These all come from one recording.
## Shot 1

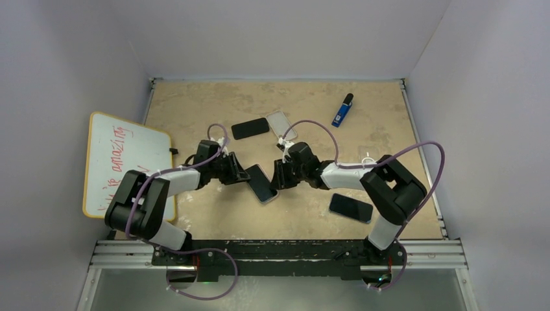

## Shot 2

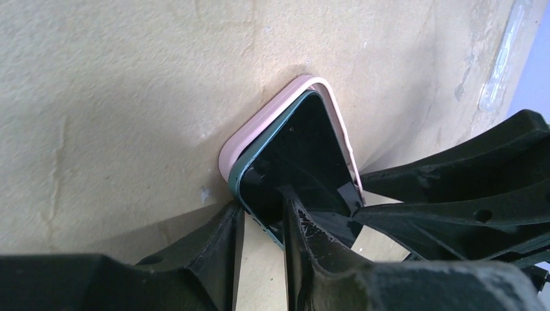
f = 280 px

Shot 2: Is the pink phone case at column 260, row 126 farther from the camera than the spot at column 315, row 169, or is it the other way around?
the spot at column 315, row 169

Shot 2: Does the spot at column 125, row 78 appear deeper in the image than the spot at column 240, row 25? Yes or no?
no

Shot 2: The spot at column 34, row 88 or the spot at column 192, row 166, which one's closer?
the spot at column 34, row 88

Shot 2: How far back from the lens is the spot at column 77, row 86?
roughly 89 mm

